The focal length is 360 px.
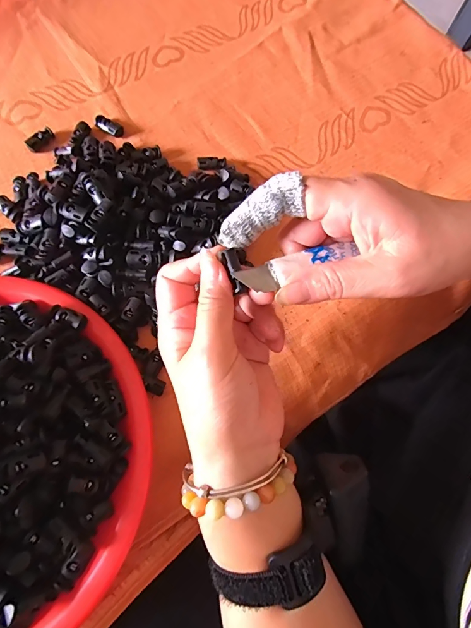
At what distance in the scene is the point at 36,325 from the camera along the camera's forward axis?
0.26 meters

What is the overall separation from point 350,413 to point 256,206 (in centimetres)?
29.9

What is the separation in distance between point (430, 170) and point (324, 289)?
25.0 centimetres

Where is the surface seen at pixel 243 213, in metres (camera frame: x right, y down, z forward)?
(0.004, -0.054, 0.193)

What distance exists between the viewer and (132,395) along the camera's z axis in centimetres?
25.6

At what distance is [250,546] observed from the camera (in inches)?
7.70

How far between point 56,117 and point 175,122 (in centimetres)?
11.9

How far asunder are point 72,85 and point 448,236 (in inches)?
15.25

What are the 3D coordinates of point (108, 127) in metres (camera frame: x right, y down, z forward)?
(-0.122, -0.180, 0.346)

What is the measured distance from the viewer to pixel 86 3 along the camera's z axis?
1.311 ft

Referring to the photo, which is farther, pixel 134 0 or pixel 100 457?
pixel 134 0

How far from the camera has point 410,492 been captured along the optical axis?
1.007 ft

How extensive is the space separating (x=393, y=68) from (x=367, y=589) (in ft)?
1.60

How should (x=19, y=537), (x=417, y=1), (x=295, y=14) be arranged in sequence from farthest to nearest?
(x=417, y=1)
(x=295, y=14)
(x=19, y=537)

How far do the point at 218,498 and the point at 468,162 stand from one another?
1.239ft

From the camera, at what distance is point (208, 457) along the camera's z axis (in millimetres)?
190

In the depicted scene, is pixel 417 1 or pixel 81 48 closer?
pixel 81 48

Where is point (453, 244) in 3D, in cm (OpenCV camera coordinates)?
(10.6, -3.4, 17.5)

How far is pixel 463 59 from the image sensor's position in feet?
1.27

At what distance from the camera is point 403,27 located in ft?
1.31

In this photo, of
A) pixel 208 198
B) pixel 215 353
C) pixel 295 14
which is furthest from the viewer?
pixel 295 14

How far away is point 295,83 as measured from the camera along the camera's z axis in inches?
14.92

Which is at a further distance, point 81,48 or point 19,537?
point 81,48
